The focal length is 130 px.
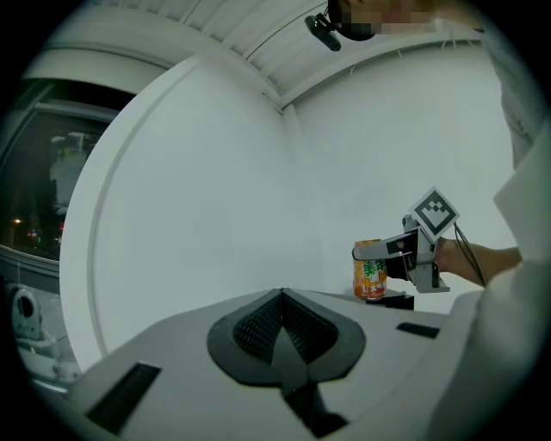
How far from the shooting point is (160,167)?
324 millimetres

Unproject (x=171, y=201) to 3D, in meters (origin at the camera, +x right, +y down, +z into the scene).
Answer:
(-0.328, -0.063, 0.340)

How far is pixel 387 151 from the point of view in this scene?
0.569m

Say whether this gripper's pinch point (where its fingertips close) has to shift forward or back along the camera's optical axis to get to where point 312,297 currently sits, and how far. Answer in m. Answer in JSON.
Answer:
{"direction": "back", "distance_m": 0.021}

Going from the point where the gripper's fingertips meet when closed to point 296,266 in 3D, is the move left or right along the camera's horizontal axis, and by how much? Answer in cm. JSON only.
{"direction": "right", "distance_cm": 10.6}

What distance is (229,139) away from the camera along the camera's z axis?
0.570m

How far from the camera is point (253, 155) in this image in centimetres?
67.4

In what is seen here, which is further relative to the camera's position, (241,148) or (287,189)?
(287,189)

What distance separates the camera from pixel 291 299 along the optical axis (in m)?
0.091

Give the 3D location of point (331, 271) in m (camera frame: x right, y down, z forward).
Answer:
(0.311, 0.290, 0.682)

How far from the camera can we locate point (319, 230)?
2.460 ft

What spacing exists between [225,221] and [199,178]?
0.187 m

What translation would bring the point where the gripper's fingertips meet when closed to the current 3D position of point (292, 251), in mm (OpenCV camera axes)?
(81, 120, 604)

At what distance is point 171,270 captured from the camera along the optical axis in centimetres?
29.7

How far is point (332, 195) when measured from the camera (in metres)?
0.759

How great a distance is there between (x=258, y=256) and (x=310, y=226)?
39.5cm

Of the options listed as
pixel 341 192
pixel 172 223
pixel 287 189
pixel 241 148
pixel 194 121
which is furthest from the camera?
pixel 287 189

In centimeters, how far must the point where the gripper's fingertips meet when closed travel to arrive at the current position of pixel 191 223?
38.7

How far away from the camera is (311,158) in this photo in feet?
2.927

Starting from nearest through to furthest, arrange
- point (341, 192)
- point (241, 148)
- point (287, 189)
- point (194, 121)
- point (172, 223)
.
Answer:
point (172, 223) → point (194, 121) → point (241, 148) → point (341, 192) → point (287, 189)

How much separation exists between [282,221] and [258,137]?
0.570 metres

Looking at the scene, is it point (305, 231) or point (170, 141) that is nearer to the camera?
point (170, 141)

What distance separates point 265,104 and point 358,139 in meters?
0.894

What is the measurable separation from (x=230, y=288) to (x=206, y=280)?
0.091m

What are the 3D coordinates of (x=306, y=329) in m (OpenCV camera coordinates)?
(0.020, 0.073, 0.071)

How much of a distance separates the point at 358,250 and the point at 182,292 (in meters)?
0.454

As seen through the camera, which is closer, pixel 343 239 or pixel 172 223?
pixel 172 223
